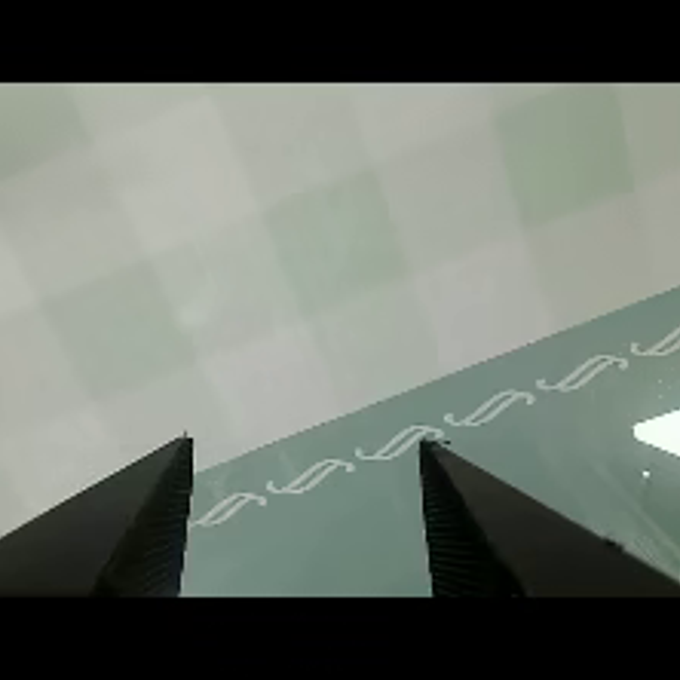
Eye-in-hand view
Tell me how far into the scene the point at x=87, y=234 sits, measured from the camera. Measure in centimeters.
23.2
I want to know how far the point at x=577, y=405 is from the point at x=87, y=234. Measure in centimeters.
17.9
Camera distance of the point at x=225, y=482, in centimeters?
26.5
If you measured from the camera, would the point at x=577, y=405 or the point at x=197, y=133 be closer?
point at x=197, y=133
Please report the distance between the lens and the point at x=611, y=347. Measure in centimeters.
26.1
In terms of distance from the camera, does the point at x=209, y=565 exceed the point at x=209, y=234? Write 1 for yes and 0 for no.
1
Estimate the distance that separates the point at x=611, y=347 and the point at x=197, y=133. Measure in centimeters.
15.7
